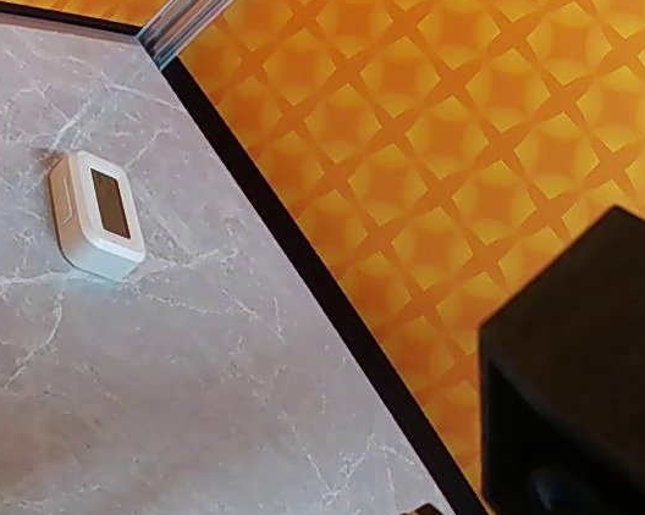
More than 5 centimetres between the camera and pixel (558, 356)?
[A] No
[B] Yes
[B] Yes
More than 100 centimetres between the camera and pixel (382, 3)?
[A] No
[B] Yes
[A] No
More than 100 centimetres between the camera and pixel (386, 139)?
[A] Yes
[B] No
[B] No
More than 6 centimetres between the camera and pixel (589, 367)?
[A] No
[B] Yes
[B] Yes
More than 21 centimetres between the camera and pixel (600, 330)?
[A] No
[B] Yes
[A] No
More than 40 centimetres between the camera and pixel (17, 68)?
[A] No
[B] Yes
[B] Yes
